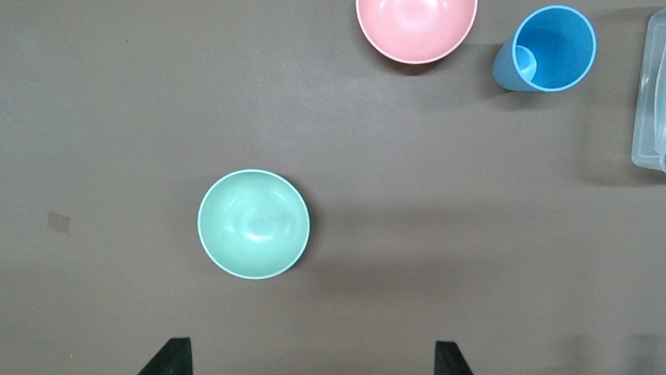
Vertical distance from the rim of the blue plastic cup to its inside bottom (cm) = 9.9
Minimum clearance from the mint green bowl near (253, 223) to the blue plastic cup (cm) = 27.3
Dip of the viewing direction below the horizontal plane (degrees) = 83
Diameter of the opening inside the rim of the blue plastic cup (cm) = 7.4
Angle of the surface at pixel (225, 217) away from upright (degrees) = 50
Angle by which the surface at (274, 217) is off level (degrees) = 3
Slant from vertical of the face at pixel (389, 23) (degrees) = 75
